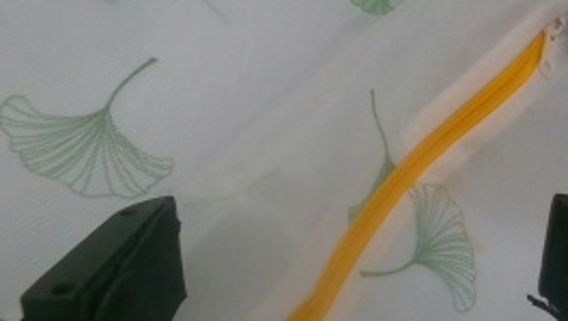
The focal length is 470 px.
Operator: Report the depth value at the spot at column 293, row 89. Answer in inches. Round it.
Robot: about 8 in
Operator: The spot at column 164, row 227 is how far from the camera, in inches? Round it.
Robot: about 4 in
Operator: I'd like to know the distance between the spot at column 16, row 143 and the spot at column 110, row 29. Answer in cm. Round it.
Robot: about 6 cm
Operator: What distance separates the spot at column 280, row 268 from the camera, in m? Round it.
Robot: about 0.16 m
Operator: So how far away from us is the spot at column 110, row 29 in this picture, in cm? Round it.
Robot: about 18 cm
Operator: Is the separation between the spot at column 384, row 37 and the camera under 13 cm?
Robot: no
